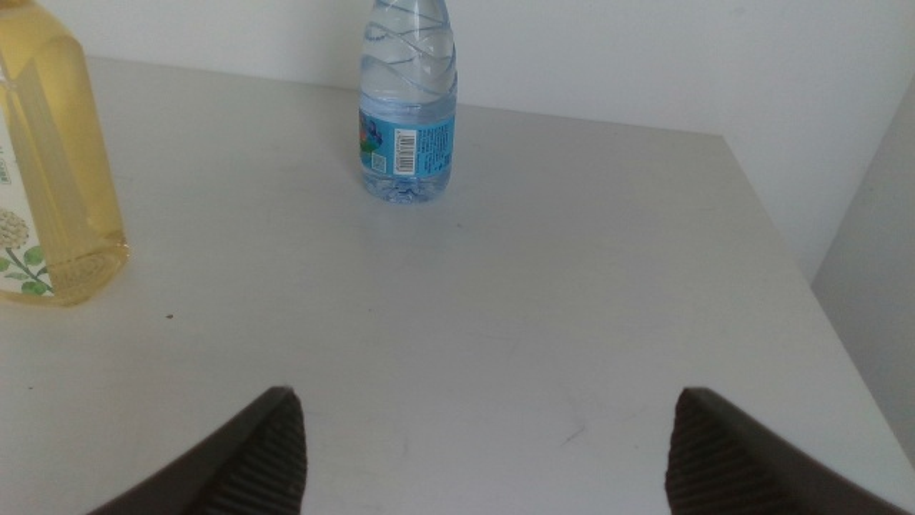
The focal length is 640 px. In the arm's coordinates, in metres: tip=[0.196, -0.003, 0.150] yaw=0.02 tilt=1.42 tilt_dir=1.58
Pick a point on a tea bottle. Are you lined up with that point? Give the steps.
Tea bottle: at (46, 158)
Spot straight below the gripper: below the picture
Error right in the picture ≈ -0.193 m
Error up in the picture ≈ 0.191 m
Picture right, in the arm's axes = (cos(yaw), sin(yaw)) = (cos(0.02), sin(0.02)) = (1.000, 0.020)
Picture up, in the arm's axes = (-sin(yaw), cos(yaw)) = (-0.020, 1.000)
Move = error right · picture right + error up · picture up = -0.193 · (1.000, 0.020) + 0.191 · (-0.020, 1.000) = (-0.197, 0.187) m
Target = tip + move = (0.196, -0.003) + (-0.197, 0.187) = (-0.001, 0.184) m
Distance to move = √((-0.197)² + 0.187²) = 0.272 m
Lined up (within 0.02 m)? 0.272 ≥ 0.02, so no
